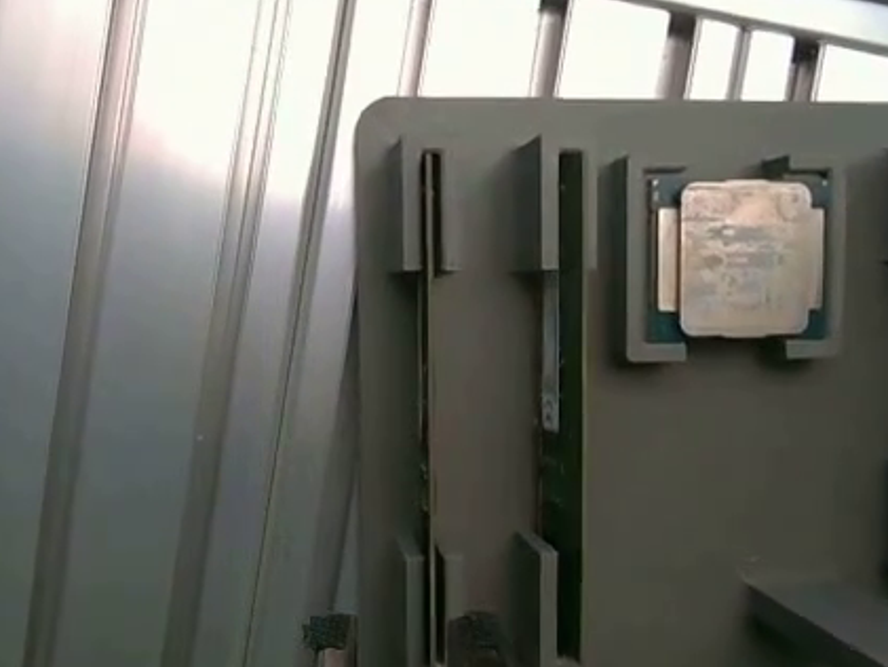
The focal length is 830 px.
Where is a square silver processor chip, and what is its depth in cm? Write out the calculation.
Pixel: (751, 252)
Endpoints: (749, 180), (749, 336)
Span in the image = 336 - 180 = 156 px
True span ≈ 4.3 cm
Depth = focal length × true span / span in the image = 830 × 4.3 / 156 = 22.9 cm
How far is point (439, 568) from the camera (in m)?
0.226
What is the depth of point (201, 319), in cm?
23.9
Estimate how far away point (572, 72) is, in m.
0.245
